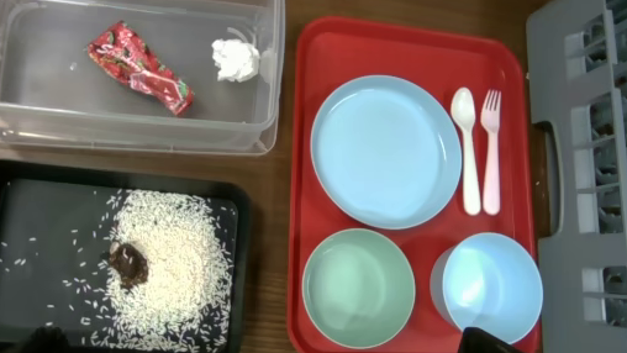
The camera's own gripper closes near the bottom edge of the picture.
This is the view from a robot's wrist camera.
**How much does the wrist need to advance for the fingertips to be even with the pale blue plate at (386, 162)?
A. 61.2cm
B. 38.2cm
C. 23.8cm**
B

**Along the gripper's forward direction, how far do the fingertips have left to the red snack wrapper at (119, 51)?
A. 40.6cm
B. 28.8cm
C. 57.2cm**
A

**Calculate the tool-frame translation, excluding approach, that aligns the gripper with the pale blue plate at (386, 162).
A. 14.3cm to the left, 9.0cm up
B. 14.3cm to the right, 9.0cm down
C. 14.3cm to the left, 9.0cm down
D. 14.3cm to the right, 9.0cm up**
B

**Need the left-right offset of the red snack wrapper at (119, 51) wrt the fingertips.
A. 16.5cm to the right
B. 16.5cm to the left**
B

